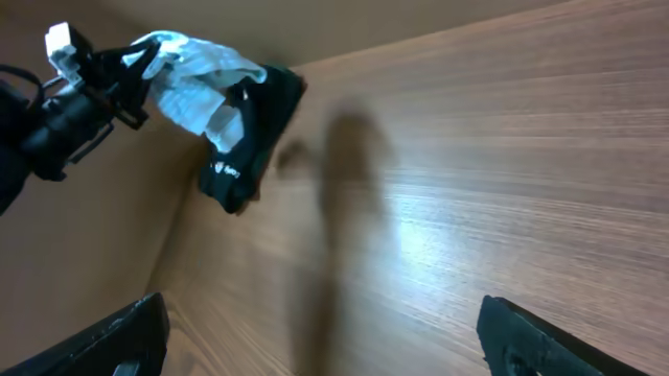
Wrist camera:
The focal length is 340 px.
<question>Estimate depth: the pale cloth near column 193, row 84.</question>
<answer>It's about 44.1 cm away.</answer>
<question>Estimate depth: the black garment near column 253, row 137.</question>
<answer>It's about 65.2 cm away.</answer>
<question>Estimate depth: point column 521, row 94.</question>
<answer>It's about 37.1 cm away.</answer>
